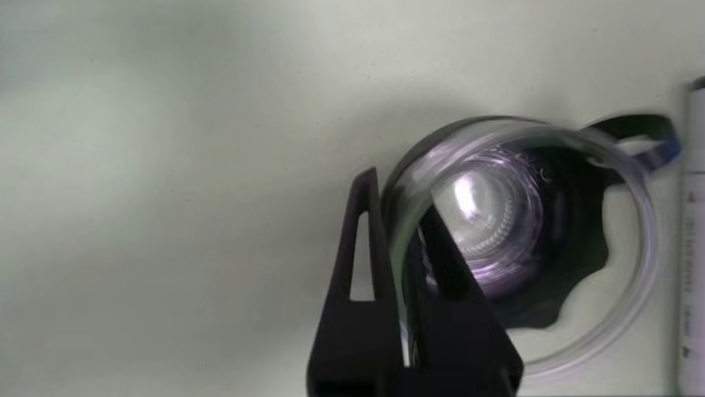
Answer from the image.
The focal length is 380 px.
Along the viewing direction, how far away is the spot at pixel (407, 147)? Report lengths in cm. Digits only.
14.7
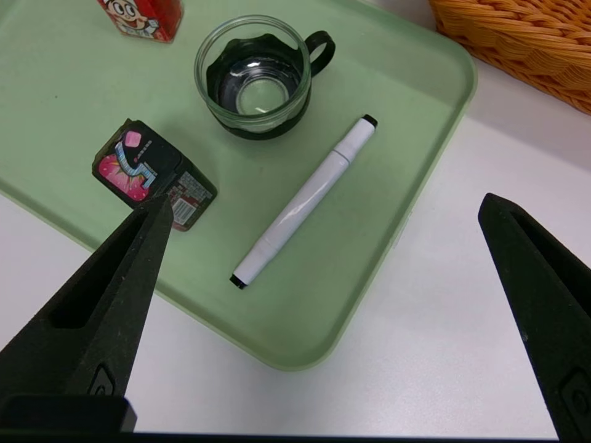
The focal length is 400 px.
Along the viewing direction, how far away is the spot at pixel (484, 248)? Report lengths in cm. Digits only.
28.1
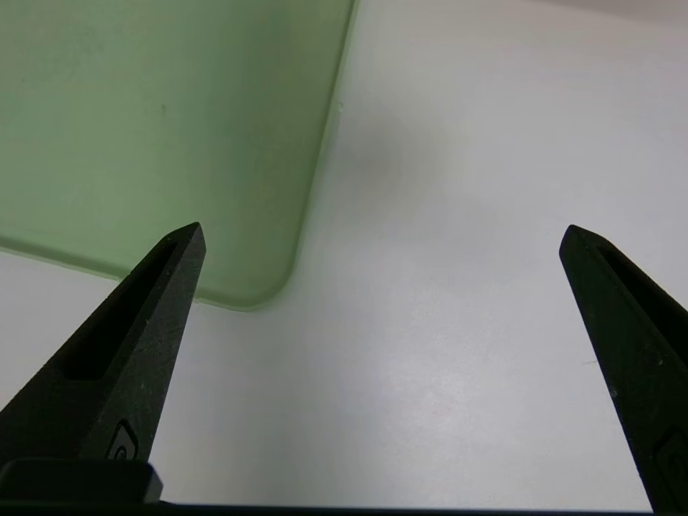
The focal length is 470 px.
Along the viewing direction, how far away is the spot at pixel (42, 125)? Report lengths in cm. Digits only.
30.2
